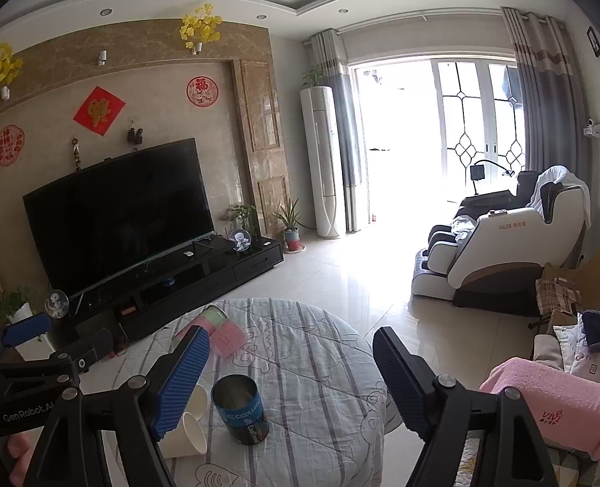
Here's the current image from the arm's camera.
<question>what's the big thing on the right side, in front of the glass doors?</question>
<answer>It's a massage chair.</answer>
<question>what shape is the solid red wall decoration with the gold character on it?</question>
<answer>diamond</answer>
<question>distance between the blue can located at <241, 410> and the white cups located at <188, 435>?</question>
<answer>10 centimeters.</answer>
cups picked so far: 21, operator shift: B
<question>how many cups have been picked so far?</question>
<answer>21 cups</answer>
<question>Give the depth of the white cups located at <188, 435> relative to the camera.</question>
<answer>26 centimeters.</answer>
<question>What's the distance from my viewpoint to the blue can located at <241, 410>?</question>
<answer>27 centimeters.</answer>
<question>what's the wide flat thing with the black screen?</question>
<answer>a TV</answer>
